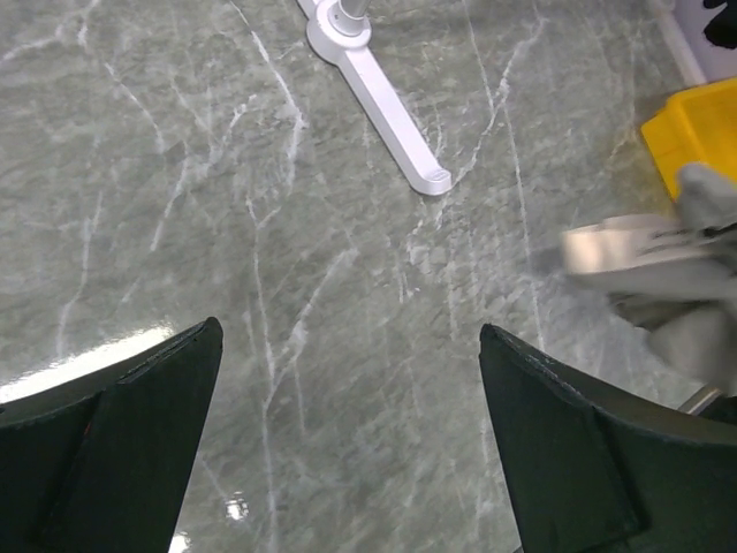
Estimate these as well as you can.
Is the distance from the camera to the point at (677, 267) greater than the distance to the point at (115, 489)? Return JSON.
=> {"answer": true}
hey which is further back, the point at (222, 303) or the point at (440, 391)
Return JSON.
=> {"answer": "point at (440, 391)"}
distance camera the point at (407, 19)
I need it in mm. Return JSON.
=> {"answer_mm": 494}
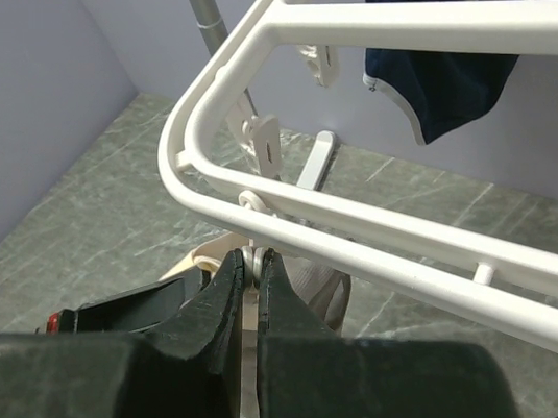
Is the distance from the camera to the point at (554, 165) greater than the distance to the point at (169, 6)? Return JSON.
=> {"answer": false}
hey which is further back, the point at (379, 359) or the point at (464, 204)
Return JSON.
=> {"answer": "point at (464, 204)"}
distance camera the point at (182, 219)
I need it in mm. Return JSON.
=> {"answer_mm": 711}
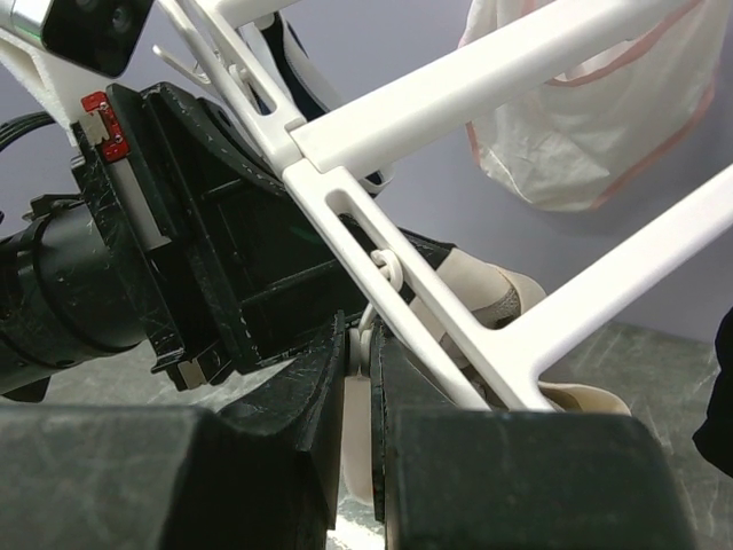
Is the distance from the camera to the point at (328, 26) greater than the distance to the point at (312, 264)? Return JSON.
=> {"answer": true}
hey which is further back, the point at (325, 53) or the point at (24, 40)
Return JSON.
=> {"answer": "point at (325, 53)"}
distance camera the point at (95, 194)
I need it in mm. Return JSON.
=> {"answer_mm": 134}
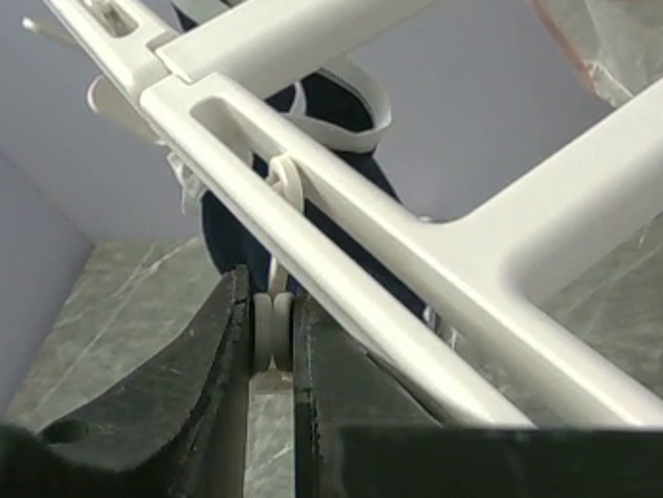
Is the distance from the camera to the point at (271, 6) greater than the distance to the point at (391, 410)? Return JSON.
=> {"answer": true}
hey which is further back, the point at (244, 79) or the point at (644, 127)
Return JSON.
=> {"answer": "point at (244, 79)"}
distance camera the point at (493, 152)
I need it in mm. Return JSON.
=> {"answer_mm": 660}
